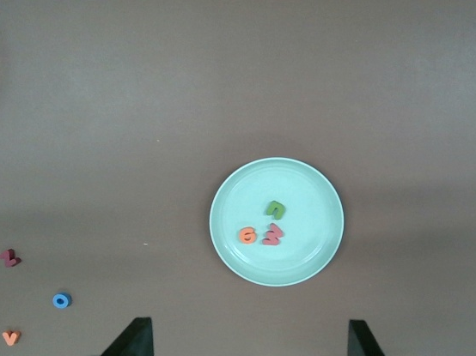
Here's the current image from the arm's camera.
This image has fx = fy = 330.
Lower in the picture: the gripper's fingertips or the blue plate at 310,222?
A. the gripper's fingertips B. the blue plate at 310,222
A. the gripper's fingertips
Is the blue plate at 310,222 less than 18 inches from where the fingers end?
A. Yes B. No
A. Yes
